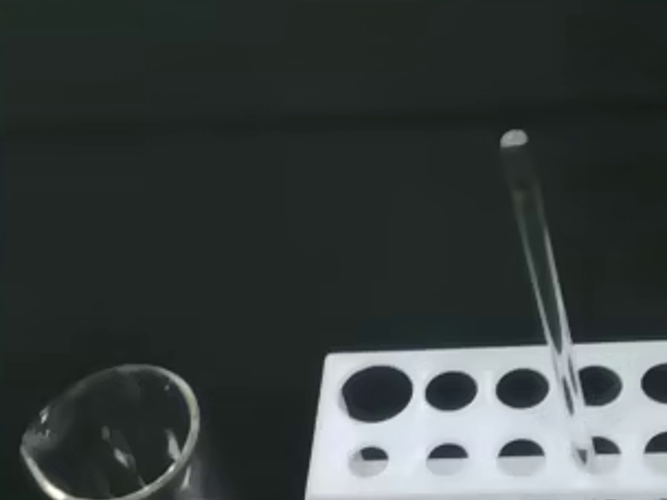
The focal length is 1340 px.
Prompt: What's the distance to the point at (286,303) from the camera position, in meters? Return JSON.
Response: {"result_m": 0.697}

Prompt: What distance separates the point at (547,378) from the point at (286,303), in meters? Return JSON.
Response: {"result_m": 0.206}

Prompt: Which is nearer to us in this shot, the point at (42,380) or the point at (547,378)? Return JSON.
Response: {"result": "point at (547,378)"}

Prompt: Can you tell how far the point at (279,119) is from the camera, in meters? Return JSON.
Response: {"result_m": 0.799}

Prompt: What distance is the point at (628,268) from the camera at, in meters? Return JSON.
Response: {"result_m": 0.670}

